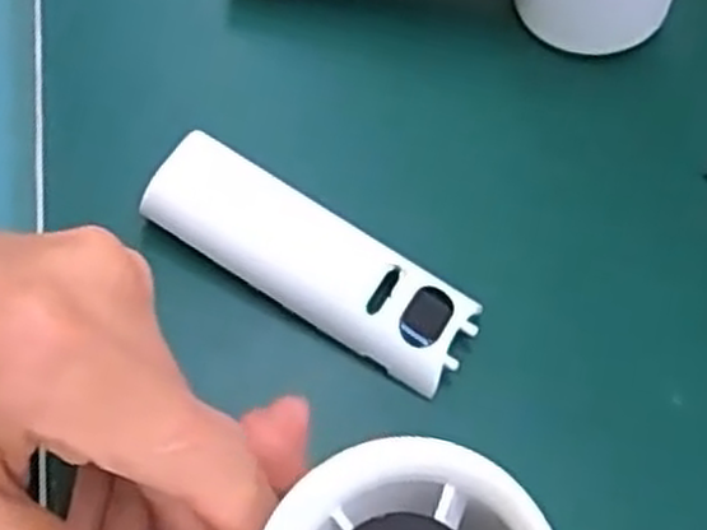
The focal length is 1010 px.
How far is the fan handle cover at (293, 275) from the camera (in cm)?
30.6
